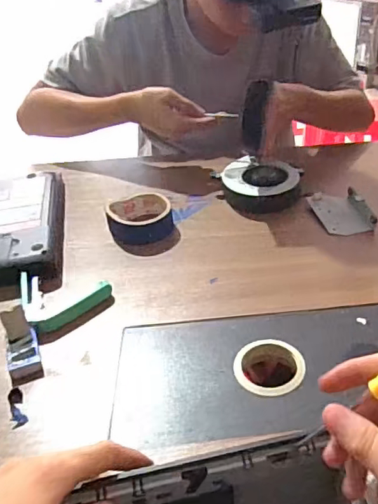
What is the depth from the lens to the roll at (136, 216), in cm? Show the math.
Opposite edges: (106, 219), (173, 219)
Actual size across the line of sight ≈ 9.1 cm
Apparent size = 173 − 106 = 67 px
Focal length ≈ 500 px
Depth = focal length × actual size / apparent size = 500 × 9.1 / 67 = 67.9 cm
